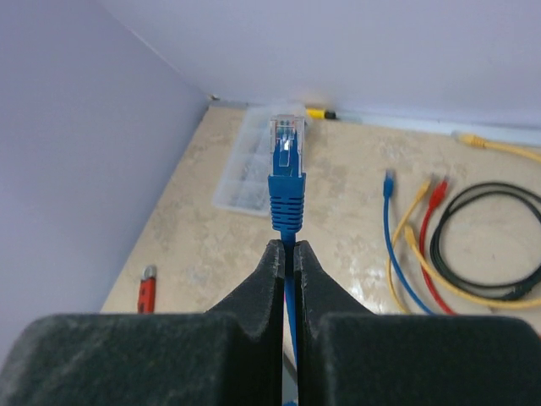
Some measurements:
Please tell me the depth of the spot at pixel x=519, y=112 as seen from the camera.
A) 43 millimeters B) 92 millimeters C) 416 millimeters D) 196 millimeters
C)
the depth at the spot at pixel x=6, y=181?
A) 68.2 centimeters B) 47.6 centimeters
A)
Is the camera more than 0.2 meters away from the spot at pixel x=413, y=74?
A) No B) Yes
B)
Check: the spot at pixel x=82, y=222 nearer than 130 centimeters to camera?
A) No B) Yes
B)
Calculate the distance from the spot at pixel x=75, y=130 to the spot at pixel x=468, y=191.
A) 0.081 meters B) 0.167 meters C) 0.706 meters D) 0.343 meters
C)
